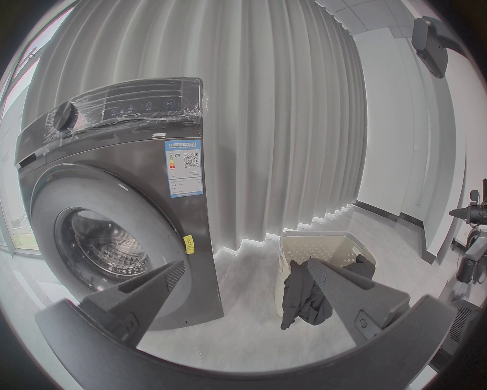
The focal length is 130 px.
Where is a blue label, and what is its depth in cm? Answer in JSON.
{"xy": [184, 167], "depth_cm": 23.7}
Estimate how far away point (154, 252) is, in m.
0.23
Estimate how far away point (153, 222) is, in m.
0.21
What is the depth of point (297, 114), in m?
0.84
